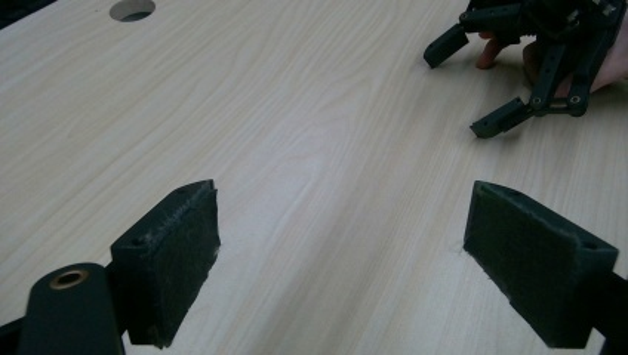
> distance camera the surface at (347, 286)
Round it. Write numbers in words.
eight inches
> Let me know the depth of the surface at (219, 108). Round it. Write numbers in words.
eleven inches
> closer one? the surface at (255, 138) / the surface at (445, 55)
the surface at (255, 138)
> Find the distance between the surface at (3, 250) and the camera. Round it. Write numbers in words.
eight inches
